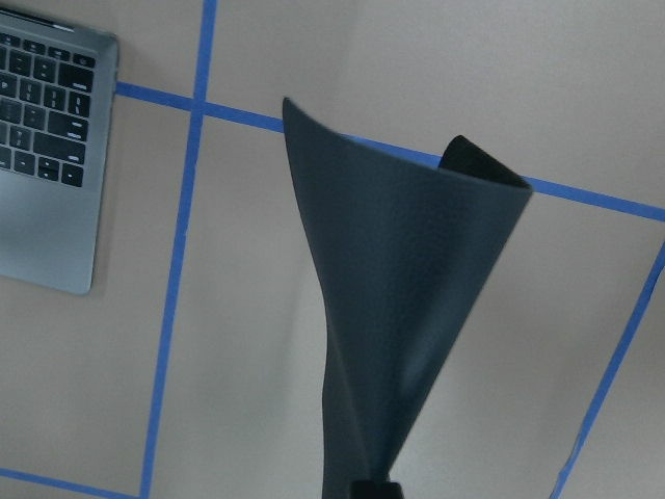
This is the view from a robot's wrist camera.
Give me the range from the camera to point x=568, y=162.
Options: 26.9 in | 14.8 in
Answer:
14.8 in
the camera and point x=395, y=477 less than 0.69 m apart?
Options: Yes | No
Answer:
Yes
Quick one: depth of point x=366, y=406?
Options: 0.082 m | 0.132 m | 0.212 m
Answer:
0.132 m
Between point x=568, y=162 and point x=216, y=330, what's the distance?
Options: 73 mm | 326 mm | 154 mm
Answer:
326 mm
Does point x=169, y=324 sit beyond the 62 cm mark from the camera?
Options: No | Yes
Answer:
No
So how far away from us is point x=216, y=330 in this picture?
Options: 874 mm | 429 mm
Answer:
429 mm
